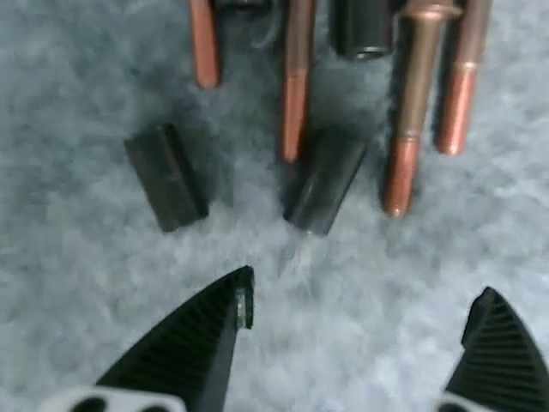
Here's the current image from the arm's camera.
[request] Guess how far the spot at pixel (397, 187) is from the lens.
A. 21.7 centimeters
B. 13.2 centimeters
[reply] B
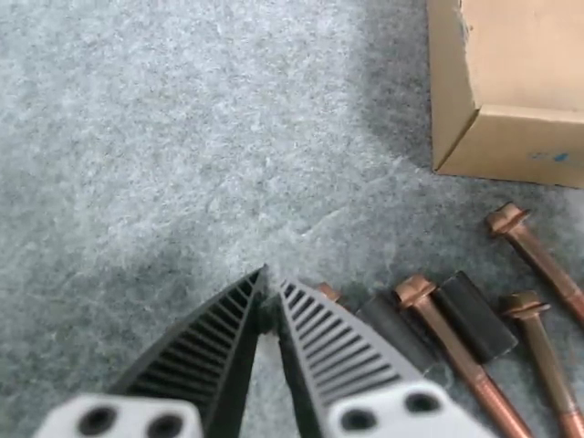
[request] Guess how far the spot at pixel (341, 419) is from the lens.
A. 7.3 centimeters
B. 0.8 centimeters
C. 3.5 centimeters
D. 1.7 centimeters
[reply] A
